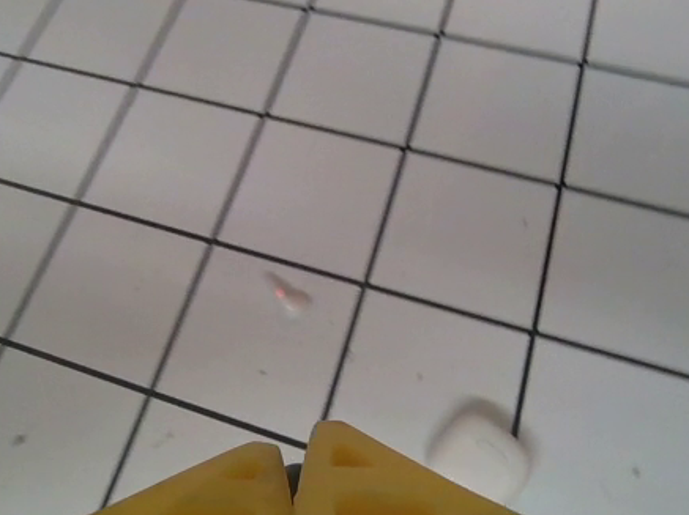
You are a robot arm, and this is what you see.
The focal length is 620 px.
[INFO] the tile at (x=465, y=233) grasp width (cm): 9.4
